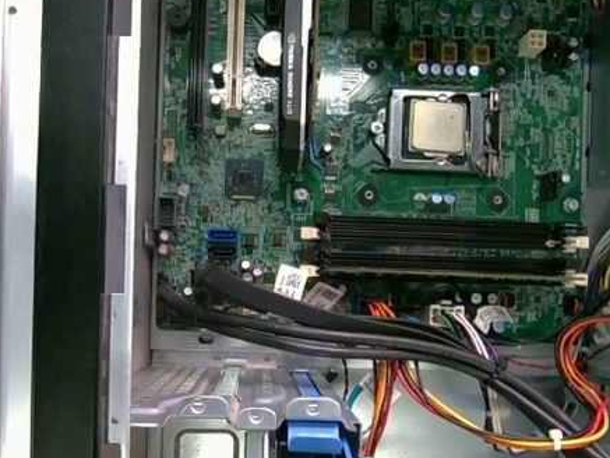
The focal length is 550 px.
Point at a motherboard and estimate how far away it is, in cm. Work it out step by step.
Position in the image: (373, 117)
Edge pixels: (160, 146), (584, 149)
Apparent size = sqrt((584 - 160)**2 + (149 - 146)**2) = 424 px
Actual size ~ 24.5 cm
Distance = focal length * actual size / apparent size = 550 * 24.5 / 424 = 31.8 cm
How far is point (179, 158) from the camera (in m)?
0.31
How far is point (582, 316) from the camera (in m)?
0.30
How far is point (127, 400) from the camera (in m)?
0.16
